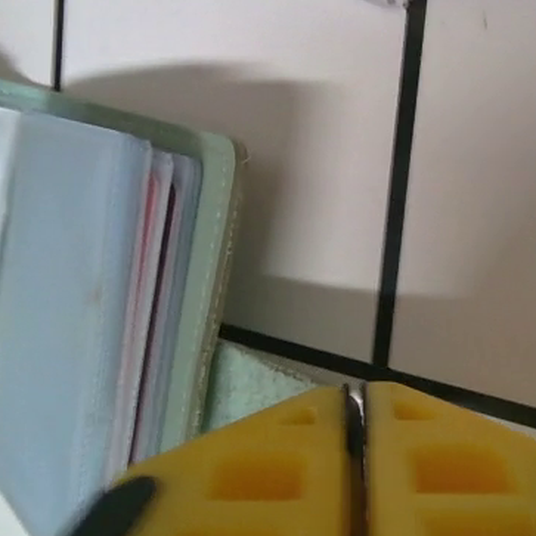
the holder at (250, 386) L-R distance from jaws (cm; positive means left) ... 2.3
